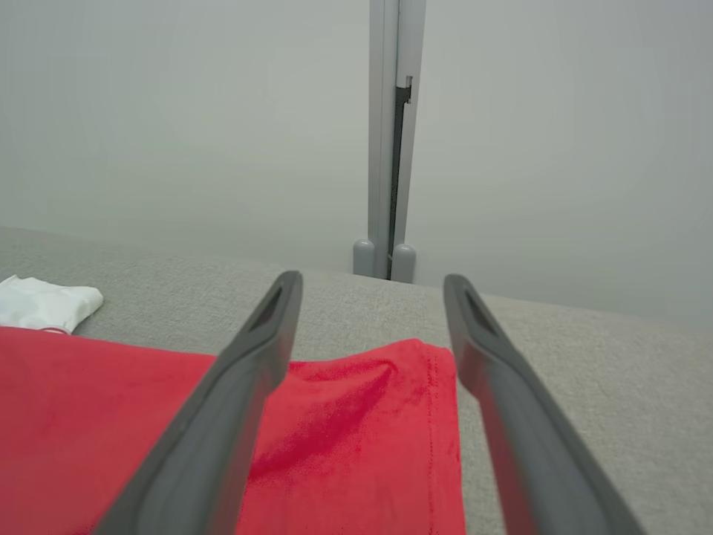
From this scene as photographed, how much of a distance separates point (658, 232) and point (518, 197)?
0.653ft

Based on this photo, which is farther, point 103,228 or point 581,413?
point 103,228

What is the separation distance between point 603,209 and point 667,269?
0.467 ft

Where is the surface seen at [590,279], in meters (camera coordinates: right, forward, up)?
(0.368, 0.543, -0.018)

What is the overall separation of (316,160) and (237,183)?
157mm

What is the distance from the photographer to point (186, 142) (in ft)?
2.002

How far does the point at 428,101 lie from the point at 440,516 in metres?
0.460

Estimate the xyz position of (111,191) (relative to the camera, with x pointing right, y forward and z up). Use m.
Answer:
(-0.479, 0.722, 0.149)

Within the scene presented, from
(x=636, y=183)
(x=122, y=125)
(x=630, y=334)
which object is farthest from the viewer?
(x=122, y=125)

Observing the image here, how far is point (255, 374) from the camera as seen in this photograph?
0.075m

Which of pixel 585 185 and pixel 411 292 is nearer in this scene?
pixel 411 292

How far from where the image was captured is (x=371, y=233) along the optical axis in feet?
2.016

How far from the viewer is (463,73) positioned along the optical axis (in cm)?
44.3

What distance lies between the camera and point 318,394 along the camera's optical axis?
0.202m

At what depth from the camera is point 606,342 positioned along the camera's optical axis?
0.272 meters

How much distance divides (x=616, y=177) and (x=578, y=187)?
0.045m

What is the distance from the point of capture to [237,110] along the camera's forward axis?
555 millimetres

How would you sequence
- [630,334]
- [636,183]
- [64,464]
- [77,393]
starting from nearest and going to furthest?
[64,464]
[77,393]
[630,334]
[636,183]

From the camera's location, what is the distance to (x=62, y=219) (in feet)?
2.667

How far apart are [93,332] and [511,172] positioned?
1.635 ft

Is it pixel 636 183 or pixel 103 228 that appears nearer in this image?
pixel 636 183

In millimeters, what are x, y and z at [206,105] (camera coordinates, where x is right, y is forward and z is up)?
(-231, 564, 249)

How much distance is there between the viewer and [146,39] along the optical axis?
53.3cm
